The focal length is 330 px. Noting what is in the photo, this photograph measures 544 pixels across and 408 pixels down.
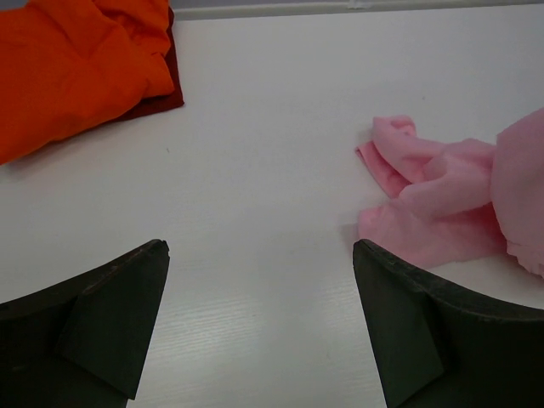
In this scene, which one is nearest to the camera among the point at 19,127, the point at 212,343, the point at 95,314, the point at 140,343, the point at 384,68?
the point at 95,314

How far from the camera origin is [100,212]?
37.6 centimetres

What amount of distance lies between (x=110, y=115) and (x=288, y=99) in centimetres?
22.9

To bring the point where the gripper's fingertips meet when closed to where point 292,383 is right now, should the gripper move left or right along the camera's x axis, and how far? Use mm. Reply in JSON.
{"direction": "right", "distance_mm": 23}

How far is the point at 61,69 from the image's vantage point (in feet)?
1.286

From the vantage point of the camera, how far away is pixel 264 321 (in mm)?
336

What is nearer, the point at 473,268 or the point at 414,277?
the point at 414,277

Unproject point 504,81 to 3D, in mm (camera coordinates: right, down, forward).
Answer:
(350, -194, 500)

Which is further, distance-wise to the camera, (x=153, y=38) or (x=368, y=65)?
(x=368, y=65)

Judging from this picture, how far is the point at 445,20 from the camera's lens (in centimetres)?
55.4

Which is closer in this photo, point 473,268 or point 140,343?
point 140,343

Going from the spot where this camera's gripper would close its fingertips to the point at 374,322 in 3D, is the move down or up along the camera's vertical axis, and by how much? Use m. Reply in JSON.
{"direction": "down", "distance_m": 0.026}

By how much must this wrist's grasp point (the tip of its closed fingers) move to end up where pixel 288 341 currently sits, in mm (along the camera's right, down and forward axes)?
(20, 115, 180)

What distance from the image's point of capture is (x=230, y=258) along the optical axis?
0.362 m

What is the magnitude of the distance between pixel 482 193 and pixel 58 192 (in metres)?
0.476

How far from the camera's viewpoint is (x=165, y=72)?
421mm

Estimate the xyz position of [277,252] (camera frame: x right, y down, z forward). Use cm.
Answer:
(0.3, 4.8, 36.8)

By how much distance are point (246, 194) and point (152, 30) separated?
26.1cm

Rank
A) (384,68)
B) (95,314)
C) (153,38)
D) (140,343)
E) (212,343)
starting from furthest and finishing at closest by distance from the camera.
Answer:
(384,68) > (153,38) > (212,343) > (140,343) > (95,314)

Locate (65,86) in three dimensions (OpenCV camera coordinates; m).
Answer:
(-0.242, -0.142, 0.382)

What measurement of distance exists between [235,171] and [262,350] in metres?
0.206

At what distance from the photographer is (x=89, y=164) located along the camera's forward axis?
401mm

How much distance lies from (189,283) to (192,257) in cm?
2.9

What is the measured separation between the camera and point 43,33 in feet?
1.319

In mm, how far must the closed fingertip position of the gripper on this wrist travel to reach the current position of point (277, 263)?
218

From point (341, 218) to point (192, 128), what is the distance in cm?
22.2

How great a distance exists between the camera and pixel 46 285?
0.339 m
